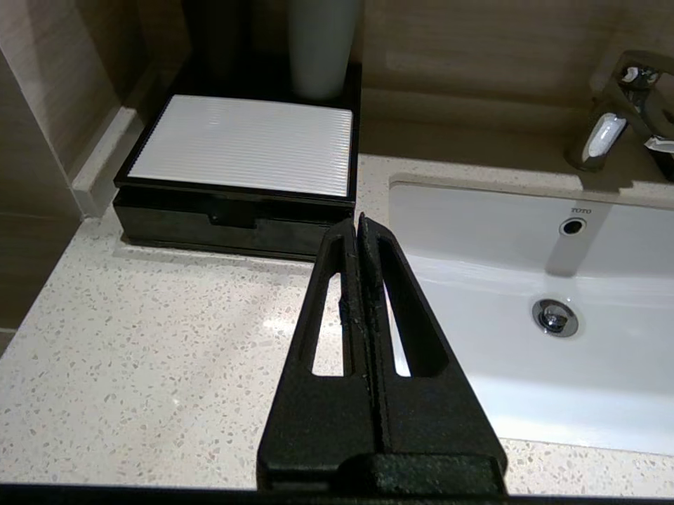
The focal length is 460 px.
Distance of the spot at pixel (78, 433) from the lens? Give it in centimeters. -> 31.9 centimeters.
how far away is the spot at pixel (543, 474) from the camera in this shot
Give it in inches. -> 12.9 inches.
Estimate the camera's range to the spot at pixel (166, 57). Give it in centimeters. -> 57.4 centimeters.
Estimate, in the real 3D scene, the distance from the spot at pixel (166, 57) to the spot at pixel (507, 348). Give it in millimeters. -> 565 millimeters.
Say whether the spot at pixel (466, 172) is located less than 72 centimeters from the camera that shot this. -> Yes.
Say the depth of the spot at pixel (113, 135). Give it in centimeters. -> 47.8 centimeters.
